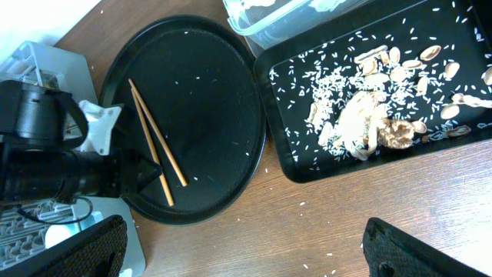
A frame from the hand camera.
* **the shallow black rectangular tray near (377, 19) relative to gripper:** right: 171 mm / up: 78 mm / forward: 285 mm
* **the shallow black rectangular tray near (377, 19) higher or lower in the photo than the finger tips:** higher
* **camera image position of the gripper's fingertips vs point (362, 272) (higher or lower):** higher
